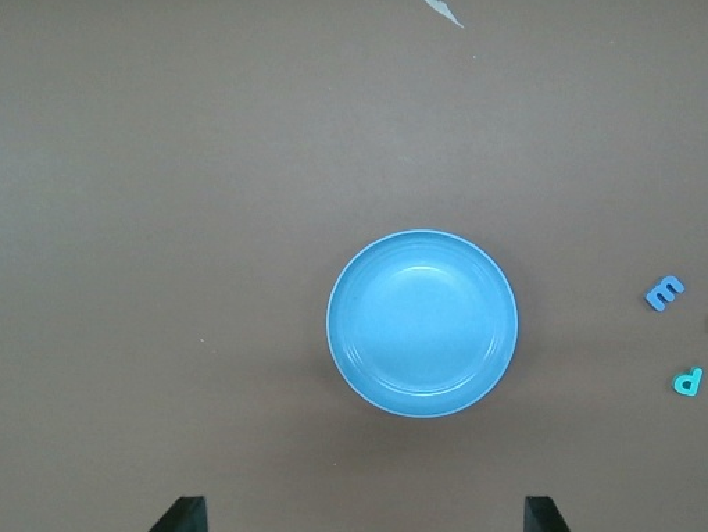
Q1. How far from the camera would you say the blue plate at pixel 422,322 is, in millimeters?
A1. 572 millimeters.

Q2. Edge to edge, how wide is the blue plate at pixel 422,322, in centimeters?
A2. 19.7 centimeters.

